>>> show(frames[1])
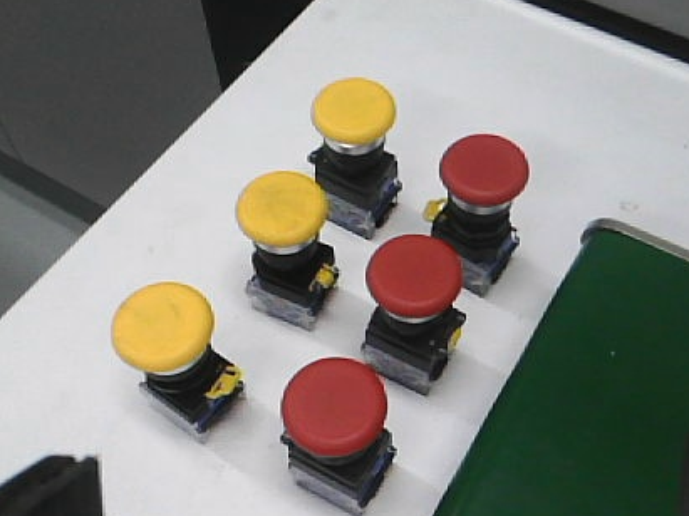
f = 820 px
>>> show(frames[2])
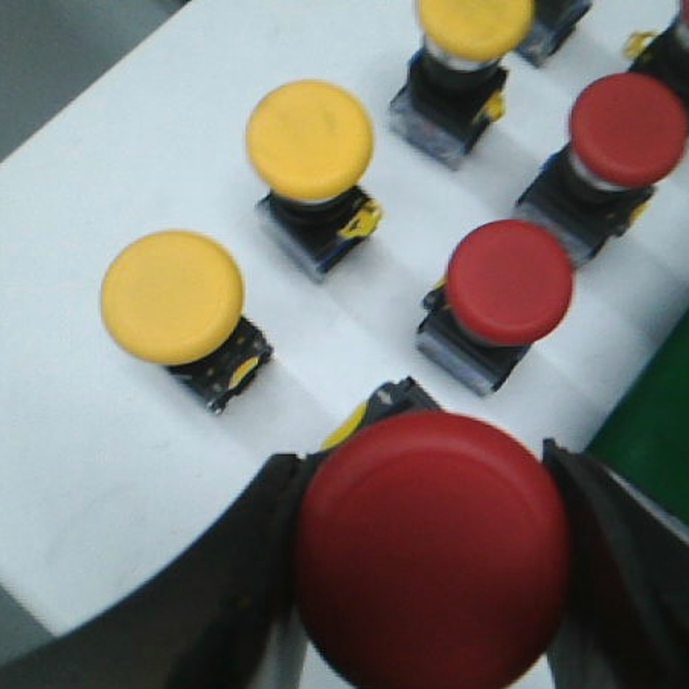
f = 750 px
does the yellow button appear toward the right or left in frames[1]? left
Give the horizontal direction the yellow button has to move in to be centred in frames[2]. right
